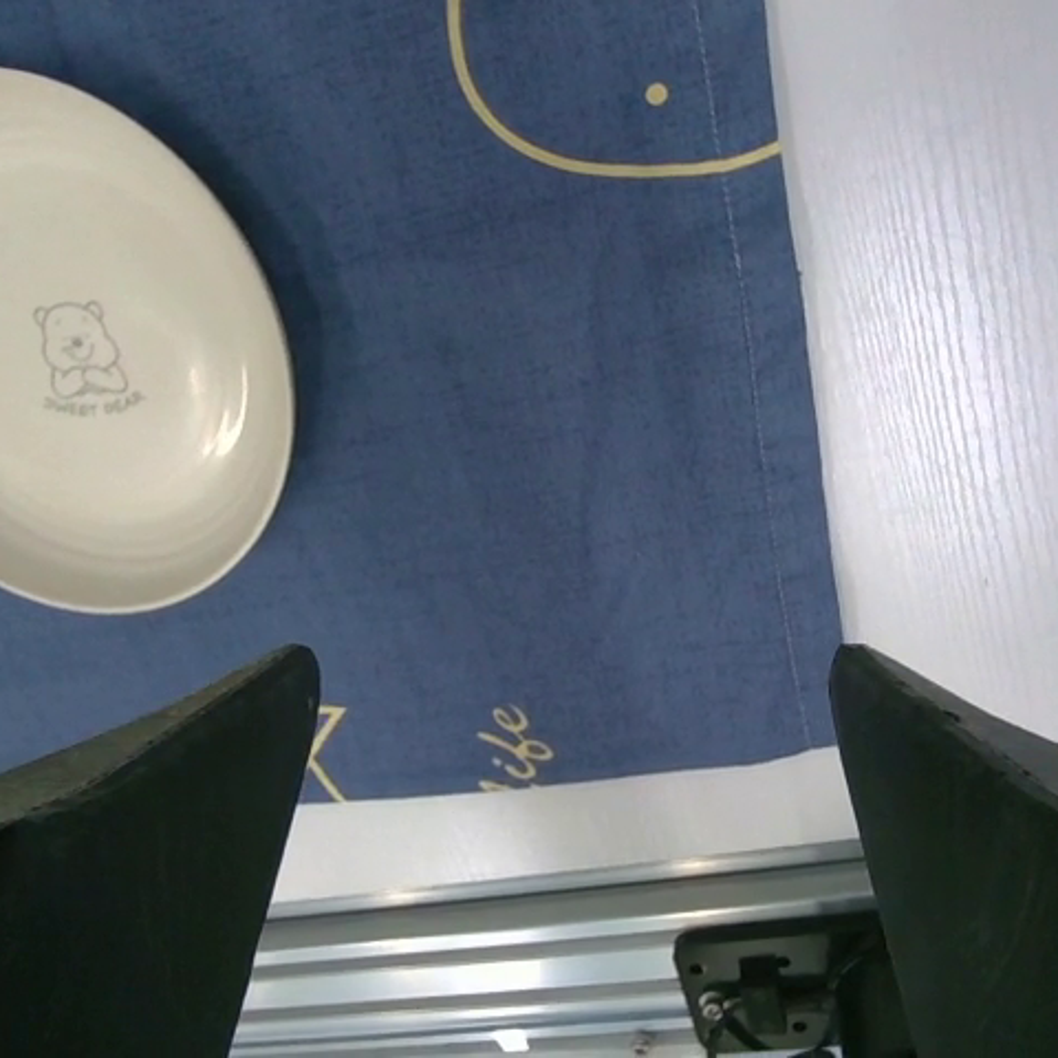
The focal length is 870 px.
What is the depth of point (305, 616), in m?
0.37
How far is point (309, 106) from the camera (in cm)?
29.1
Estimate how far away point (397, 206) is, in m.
0.30
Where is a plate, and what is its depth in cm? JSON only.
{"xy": [91, 386], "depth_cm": 33.9}
